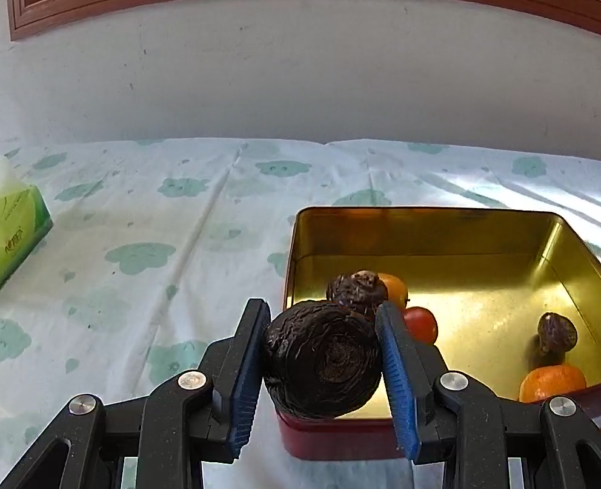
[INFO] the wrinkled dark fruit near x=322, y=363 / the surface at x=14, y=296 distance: 0.32 metres
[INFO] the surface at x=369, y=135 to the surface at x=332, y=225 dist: 0.39 metres
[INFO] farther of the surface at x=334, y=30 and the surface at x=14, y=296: The surface at x=334, y=30
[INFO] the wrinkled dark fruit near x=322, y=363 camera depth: 0.10 metres
